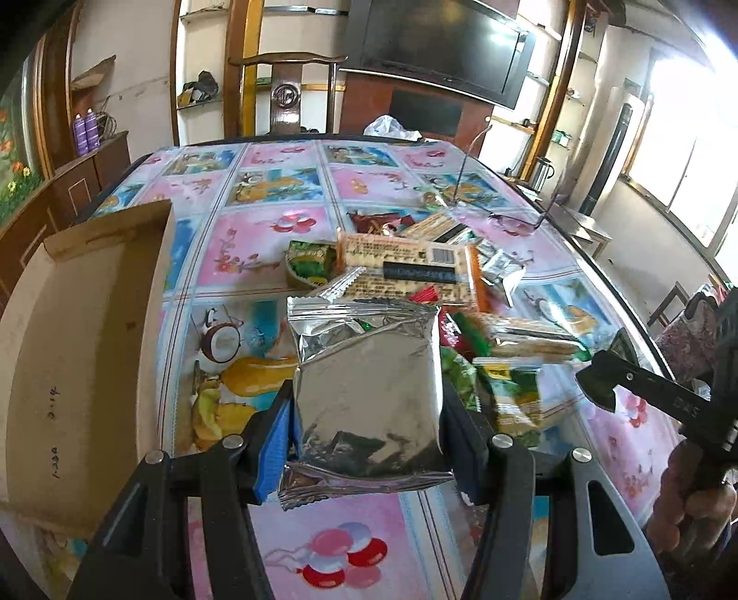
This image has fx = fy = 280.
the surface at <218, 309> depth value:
19.9 centimeters
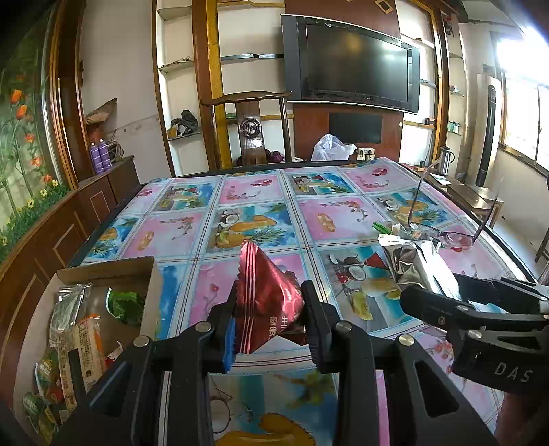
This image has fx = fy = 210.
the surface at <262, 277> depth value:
9.4 centimeters
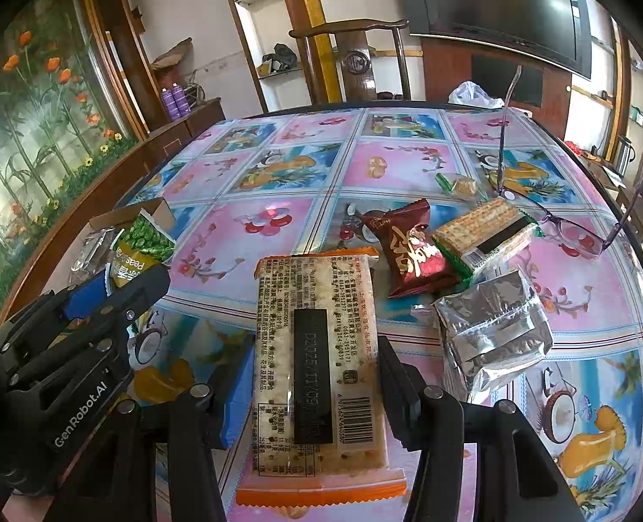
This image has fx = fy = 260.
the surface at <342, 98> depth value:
128.4 centimeters
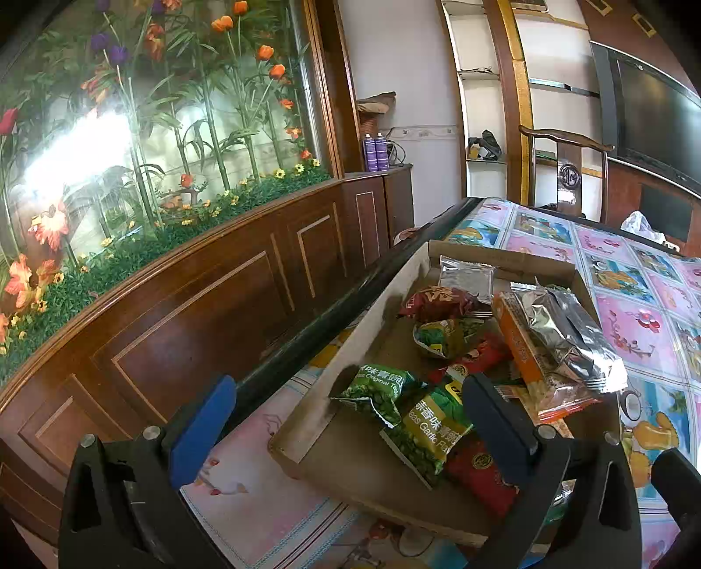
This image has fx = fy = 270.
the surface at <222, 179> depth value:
84.6 centimeters
